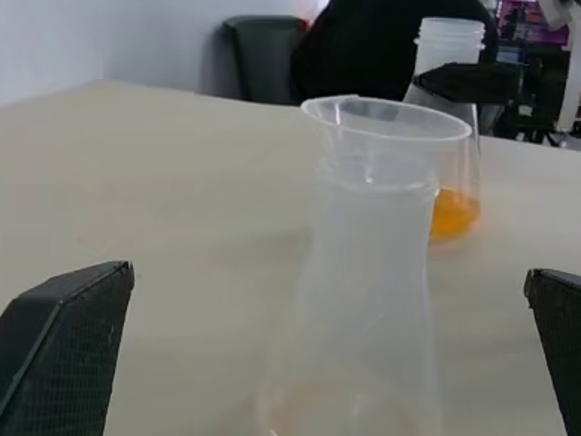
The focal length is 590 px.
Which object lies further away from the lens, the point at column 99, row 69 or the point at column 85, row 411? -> point at column 99, row 69
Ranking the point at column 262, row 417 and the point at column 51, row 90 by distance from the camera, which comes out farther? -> point at column 51, row 90
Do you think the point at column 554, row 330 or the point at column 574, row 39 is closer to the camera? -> point at column 554, row 330
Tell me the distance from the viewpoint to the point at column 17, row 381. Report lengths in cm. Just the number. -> 6.1
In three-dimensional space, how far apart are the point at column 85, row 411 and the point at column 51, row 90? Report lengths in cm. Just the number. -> 79.9
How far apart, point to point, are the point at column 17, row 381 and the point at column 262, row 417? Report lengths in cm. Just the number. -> 21.8
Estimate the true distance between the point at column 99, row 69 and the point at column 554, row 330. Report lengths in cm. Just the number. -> 85.4
